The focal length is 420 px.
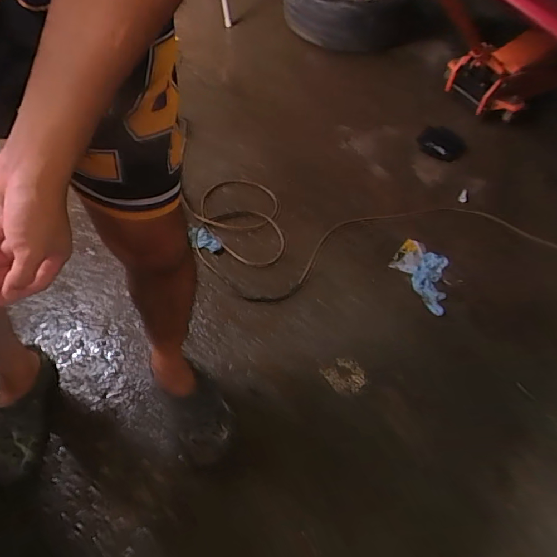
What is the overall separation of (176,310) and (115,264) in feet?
1.653

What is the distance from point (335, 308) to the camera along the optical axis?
3.500 ft

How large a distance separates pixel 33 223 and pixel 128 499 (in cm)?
63.8

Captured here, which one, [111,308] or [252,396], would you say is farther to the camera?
[111,308]

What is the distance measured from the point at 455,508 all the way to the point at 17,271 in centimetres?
80.6

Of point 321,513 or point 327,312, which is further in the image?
point 327,312

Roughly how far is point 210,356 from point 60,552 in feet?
1.452

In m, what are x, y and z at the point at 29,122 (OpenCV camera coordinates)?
(-0.204, -0.128, 0.348)

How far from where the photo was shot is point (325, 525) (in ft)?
2.714

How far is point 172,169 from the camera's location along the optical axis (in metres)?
0.492

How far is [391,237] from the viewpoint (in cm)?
123.9

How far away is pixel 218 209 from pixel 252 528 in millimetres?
798

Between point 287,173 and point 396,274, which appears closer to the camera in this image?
point 396,274

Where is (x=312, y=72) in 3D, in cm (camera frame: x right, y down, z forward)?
(14.3, -87.3, 179.2)

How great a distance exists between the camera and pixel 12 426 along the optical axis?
82.9 centimetres

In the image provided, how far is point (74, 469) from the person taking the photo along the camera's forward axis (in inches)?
32.34

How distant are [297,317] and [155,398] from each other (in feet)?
1.221

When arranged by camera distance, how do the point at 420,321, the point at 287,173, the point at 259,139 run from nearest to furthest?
the point at 420,321, the point at 287,173, the point at 259,139

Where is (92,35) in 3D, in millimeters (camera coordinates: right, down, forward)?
(-144, -187, 326)

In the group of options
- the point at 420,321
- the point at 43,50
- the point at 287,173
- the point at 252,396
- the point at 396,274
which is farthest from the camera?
the point at 287,173

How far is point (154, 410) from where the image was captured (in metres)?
0.913

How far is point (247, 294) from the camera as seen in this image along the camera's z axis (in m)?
1.073

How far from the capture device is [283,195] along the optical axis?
4.409 ft
